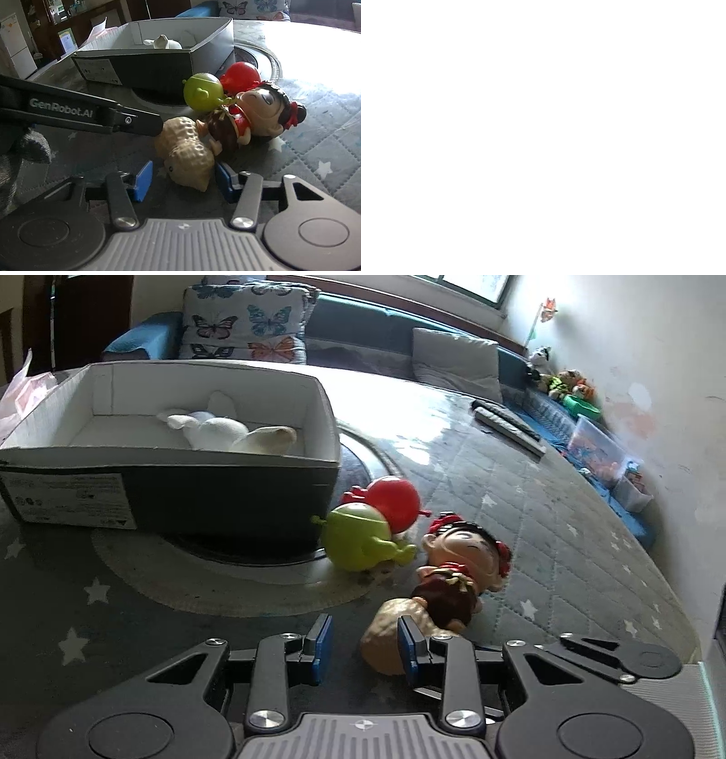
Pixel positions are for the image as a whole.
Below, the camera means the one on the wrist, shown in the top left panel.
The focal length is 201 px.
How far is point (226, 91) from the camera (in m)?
0.250
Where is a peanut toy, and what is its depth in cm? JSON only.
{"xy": [186, 152], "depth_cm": 13.5}
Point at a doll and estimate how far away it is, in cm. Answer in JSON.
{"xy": [259, 115], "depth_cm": 16.5}
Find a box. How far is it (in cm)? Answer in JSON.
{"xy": [157, 63], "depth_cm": 26.4}
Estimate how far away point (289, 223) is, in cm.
5.0
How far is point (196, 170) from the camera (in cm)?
13.2
